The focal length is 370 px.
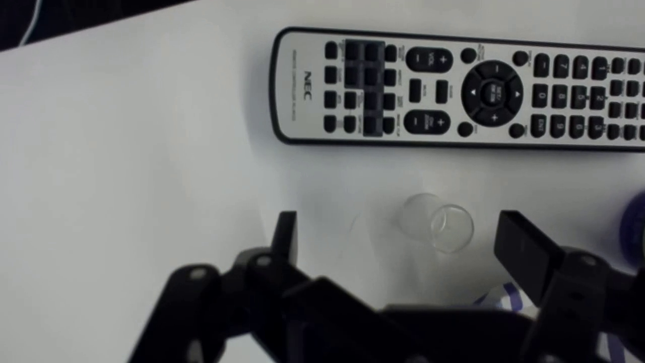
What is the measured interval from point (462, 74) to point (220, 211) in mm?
134

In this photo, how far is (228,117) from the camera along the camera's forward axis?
7.12 inches

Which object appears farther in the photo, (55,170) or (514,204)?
(514,204)

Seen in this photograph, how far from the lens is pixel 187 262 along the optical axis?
18.3cm

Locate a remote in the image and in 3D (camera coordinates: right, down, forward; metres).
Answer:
[454, 94], at (0.061, -0.042, 0.175)

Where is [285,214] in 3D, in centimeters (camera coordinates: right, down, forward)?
(-1.6, 1.3, 15.1)

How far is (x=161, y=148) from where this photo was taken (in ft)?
0.584

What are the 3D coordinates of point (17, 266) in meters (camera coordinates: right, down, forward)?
(-0.145, 0.040, 0.174)

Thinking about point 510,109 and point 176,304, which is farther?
point 510,109

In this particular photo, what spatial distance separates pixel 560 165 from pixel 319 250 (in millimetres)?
141

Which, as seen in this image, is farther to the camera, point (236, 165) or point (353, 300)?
point (236, 165)

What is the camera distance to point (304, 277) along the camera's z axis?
0.106m

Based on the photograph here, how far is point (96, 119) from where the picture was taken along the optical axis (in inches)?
6.85

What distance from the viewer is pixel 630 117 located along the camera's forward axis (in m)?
0.184

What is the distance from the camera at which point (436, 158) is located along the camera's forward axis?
7.67 inches

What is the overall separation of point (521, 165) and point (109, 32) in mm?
218

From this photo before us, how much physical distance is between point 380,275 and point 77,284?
0.490 ft

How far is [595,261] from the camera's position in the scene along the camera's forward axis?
11.4 centimetres

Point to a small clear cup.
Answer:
(452, 230)
